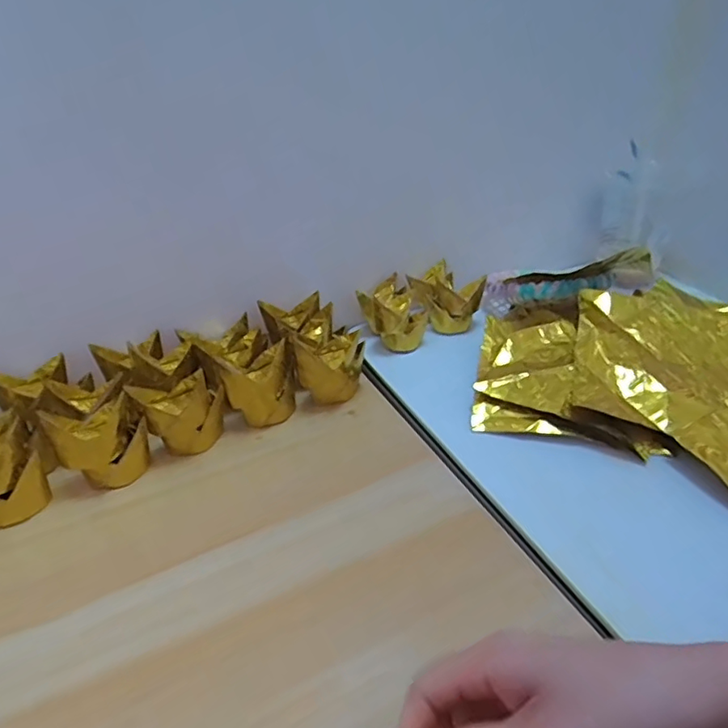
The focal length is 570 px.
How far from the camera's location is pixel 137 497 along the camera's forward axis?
1.416 ft

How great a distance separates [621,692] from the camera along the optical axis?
0.220 meters

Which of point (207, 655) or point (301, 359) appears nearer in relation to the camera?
point (207, 655)

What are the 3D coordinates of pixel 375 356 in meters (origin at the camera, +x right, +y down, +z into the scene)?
(0.011, -0.007, 0.547)

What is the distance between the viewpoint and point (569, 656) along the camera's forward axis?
0.232m

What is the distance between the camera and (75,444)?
1.346ft

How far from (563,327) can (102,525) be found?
1.362ft

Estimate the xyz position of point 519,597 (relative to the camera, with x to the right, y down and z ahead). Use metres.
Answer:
(0.088, 0.132, 0.323)

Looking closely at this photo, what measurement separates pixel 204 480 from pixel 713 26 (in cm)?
51.7

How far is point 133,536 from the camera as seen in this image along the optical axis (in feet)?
1.358

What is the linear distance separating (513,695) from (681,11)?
1.701 ft

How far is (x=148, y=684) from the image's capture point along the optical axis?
31.1 cm

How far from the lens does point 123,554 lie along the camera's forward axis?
405 millimetres

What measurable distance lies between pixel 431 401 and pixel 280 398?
12.7cm

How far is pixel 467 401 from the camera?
47.2 centimetres

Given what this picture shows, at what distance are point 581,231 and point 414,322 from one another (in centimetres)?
26.3

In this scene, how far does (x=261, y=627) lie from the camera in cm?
33.6

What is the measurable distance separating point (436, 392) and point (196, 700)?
28.5 centimetres

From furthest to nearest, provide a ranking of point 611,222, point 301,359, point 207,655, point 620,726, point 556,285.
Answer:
point 611,222
point 556,285
point 301,359
point 207,655
point 620,726

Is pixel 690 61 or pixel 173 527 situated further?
pixel 690 61

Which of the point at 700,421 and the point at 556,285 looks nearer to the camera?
the point at 700,421

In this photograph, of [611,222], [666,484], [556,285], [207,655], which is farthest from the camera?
[611,222]

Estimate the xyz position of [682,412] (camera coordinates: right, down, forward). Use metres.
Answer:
(0.237, 0.036, 0.426)
